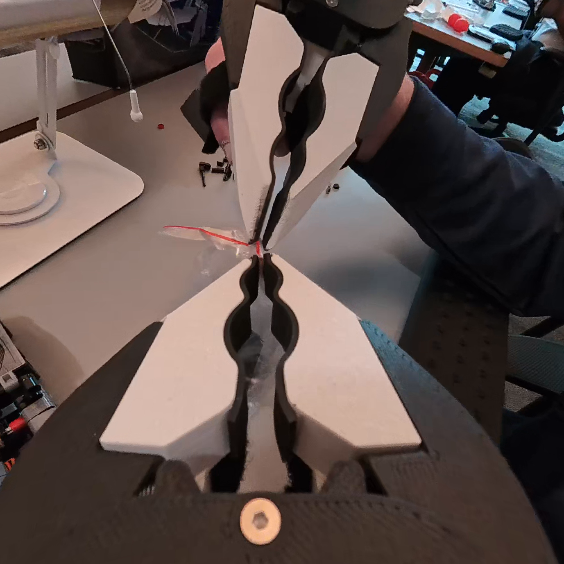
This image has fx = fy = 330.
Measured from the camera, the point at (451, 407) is 7cm away.
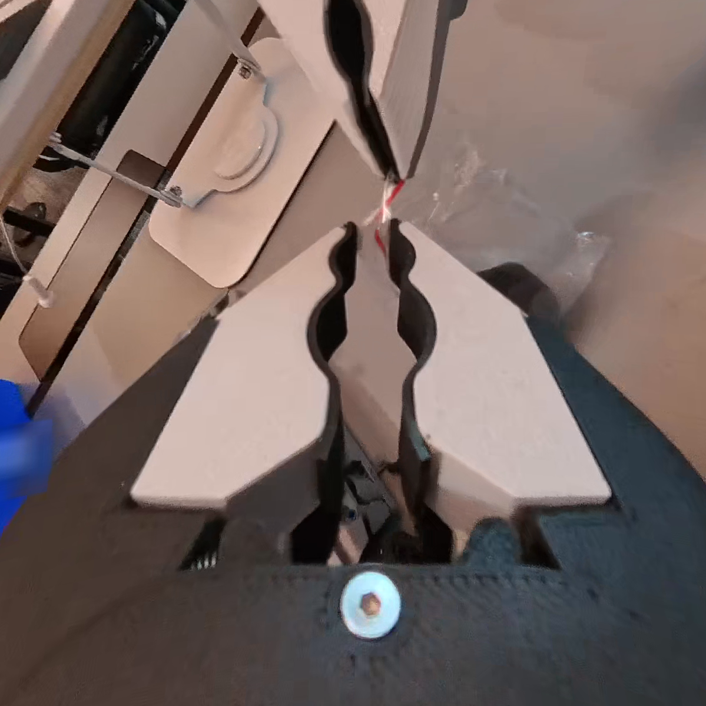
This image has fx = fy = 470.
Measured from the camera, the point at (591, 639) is 5cm away.
